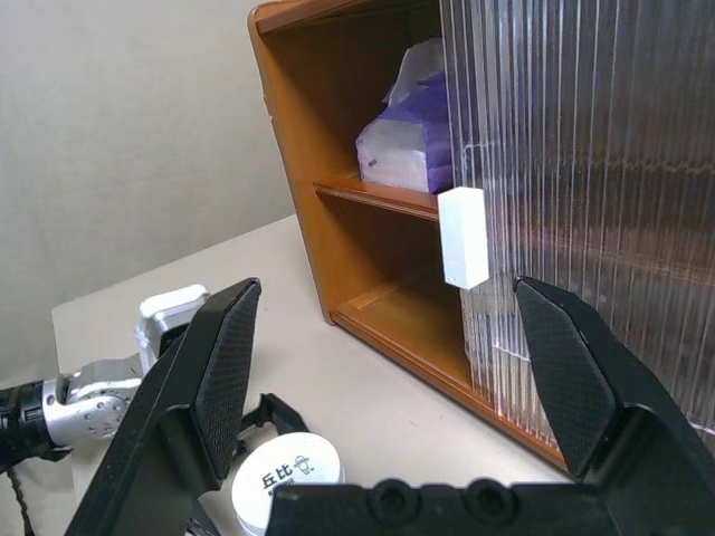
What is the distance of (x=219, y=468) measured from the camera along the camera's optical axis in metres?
0.077

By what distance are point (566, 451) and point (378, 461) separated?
0.255 m

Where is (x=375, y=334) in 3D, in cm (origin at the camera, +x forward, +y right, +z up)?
(40.6, 2.3, -6.2)

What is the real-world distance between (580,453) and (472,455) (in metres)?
0.249

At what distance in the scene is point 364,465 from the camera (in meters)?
0.313

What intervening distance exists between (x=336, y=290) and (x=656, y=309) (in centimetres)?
30.3

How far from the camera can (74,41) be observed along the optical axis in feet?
2.813

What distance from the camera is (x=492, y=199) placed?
23.4 cm

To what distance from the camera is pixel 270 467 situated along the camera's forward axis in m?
0.219

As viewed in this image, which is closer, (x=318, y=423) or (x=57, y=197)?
(x=318, y=423)

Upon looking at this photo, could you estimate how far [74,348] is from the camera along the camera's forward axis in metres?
0.537

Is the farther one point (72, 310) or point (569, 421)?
point (72, 310)

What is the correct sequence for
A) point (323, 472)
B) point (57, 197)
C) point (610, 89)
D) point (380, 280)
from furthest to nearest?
point (57, 197) > point (380, 280) > point (323, 472) > point (610, 89)

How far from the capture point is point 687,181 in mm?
162

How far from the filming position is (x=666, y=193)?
16.9 centimetres

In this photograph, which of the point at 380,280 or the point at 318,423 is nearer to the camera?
the point at 318,423

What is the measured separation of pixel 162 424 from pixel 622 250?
0.195 metres

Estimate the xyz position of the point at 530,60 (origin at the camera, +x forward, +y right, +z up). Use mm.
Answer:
(189, 77, 89)

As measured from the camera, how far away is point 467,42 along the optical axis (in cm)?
20.9

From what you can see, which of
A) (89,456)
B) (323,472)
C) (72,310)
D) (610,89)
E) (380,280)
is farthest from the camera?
(72,310)

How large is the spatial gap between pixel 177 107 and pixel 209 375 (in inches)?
41.69

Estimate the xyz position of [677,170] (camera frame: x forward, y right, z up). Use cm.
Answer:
(16.3, 12.1, 3.6)

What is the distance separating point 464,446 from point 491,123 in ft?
0.710
